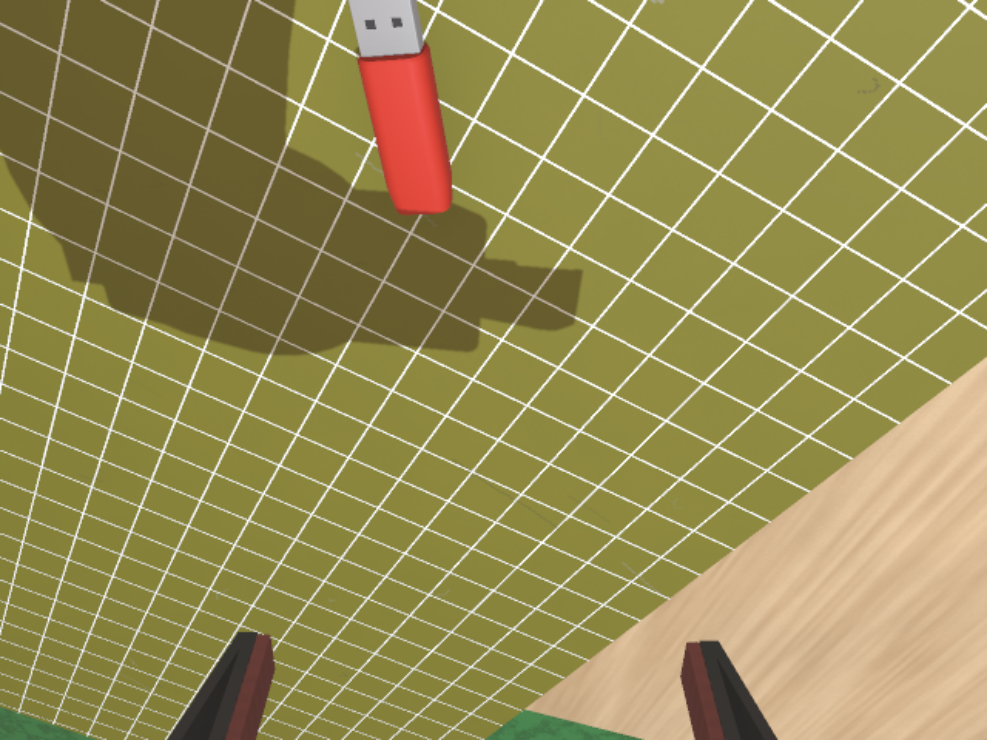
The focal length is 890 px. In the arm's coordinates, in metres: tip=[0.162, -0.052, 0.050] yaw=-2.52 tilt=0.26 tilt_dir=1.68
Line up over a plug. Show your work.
Plug: at (403, 105)
Going straight down, the gripper lands at: (543, 261)
Error right in the picture ≈ -0.030 m
Error up in the picture ≈ 0.041 m
Picture right, in the arm's axes = (cos(yaw), sin(yaw)) = (cos(-2.52), sin(-2.52)) = (-0.813, -0.582)
Picture up, in the arm's axes = (-sin(yaw), cos(yaw)) = (0.582, -0.813)
Move = error right × picture right + error up × picture up = -0.030 × (-0.813, -0.582) + 0.041 × (0.582, -0.813) = (0.048, -0.016) m
New position = tip + move = (0.162, -0.052) + (0.048, -0.016) = (0.210, -0.068) m
Distance to move = √(0.048² + (-0.016)²) = 0.051 m
Already lined up (within 0.02 m)? 0.051 ≥ 0.02, so no
